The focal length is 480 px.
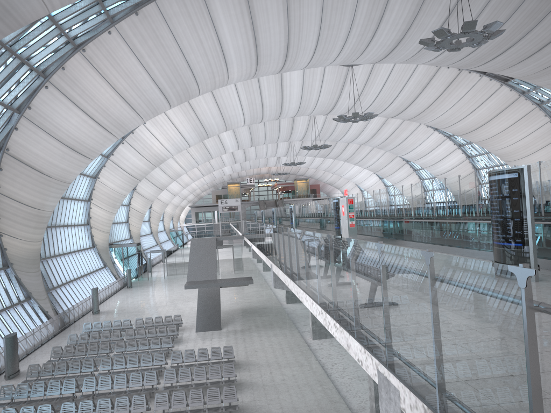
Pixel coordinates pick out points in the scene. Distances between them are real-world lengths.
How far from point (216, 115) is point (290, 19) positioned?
779 inches

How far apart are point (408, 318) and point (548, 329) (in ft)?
7.73

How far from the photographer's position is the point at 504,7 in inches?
1113

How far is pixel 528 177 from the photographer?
7.67 metres

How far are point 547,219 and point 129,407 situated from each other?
1335cm

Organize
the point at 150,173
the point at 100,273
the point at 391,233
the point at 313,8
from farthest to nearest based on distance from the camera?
the point at 150,173 → the point at 100,273 → the point at 313,8 → the point at 391,233

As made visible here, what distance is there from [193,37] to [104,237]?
27880mm

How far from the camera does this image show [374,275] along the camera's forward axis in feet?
13.8

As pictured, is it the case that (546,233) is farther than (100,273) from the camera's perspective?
No

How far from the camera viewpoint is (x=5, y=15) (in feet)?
45.3

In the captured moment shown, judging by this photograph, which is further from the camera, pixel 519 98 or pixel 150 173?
pixel 150 173

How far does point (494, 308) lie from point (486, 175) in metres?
12.4

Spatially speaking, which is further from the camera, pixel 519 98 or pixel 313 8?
pixel 519 98

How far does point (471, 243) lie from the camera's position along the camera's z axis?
38.5ft

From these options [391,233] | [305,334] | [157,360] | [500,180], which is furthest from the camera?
[305,334]

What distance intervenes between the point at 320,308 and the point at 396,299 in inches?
129

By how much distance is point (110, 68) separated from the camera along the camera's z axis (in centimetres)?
2546

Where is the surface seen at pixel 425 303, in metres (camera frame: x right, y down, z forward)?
(0.99, 0.64, 3.15)

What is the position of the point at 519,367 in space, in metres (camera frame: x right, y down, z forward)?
(1.11, 0.73, 2.17)

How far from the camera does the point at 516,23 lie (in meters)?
29.4

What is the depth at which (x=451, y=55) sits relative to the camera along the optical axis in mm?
33518

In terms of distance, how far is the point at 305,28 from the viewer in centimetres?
2799

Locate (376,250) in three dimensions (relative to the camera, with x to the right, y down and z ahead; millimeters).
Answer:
(870, 383, 4115)
